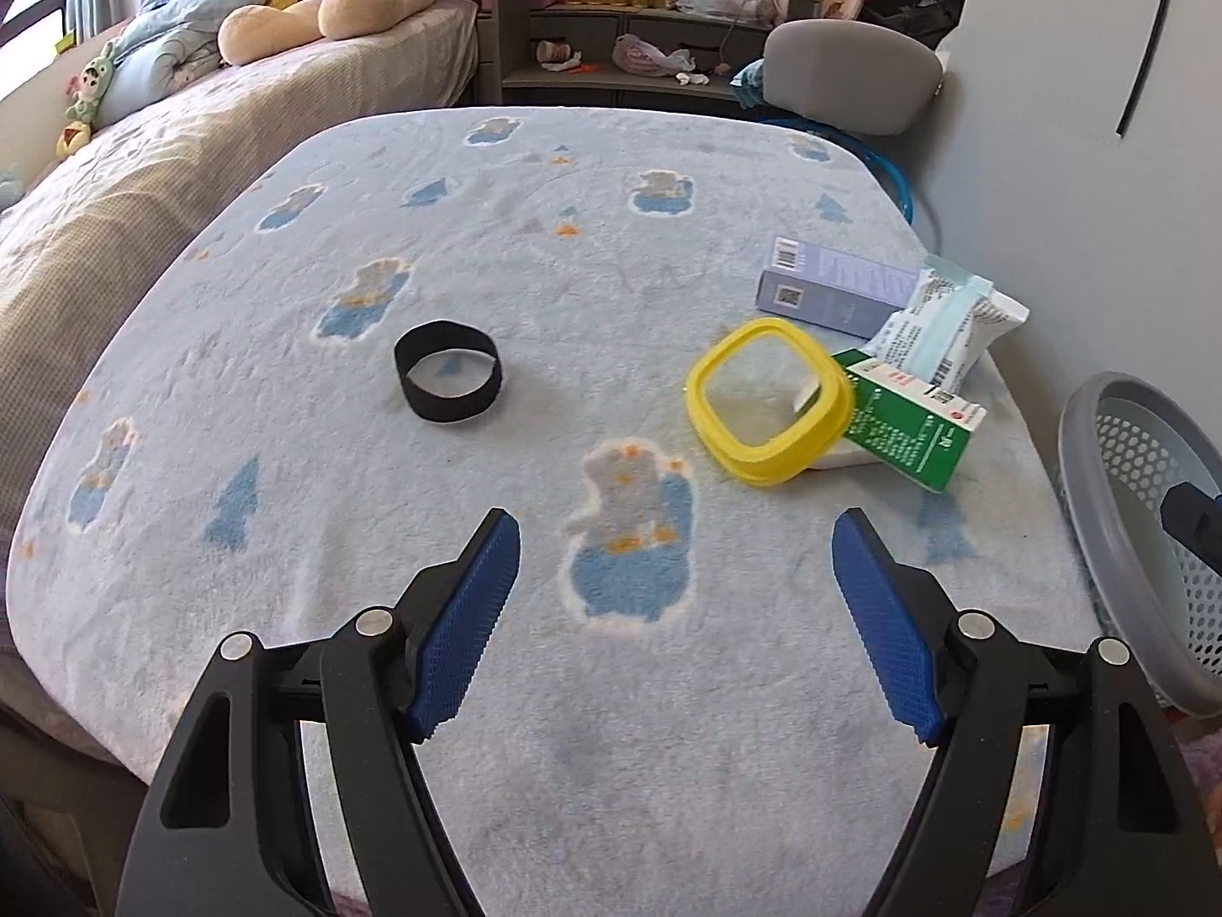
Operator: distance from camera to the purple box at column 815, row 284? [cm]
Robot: 29.0 cm
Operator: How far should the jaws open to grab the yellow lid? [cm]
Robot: 6.7 cm
